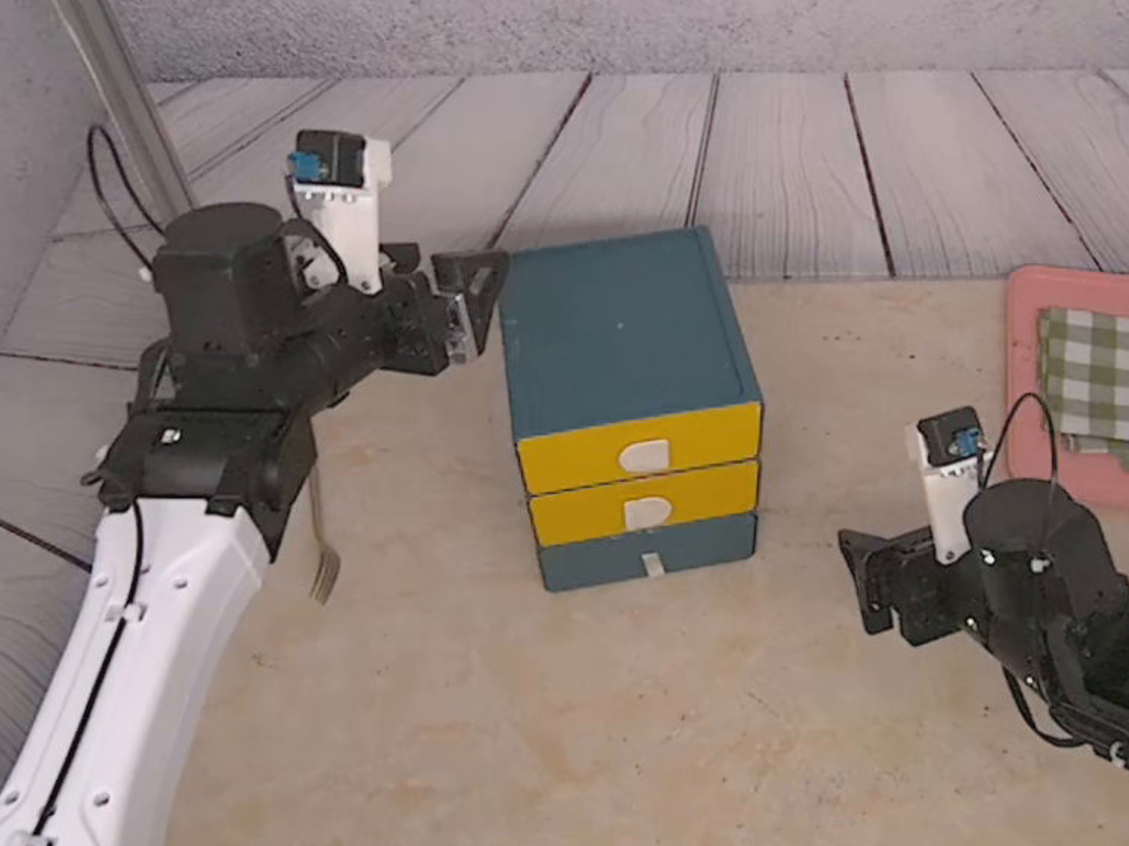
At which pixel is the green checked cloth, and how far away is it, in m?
(1125, 387), 1.127 m
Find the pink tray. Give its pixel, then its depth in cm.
(1117, 376), 113.9 cm
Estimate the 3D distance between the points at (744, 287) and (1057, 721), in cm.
72.2
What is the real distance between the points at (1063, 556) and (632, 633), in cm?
48.3
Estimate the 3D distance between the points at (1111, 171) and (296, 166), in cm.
85.3
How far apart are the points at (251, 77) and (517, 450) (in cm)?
50.6
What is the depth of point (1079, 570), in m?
0.59
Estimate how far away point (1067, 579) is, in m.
0.58
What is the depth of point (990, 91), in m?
1.10
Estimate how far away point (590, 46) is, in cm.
106.3
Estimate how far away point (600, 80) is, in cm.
108.9
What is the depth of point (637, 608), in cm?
98.4
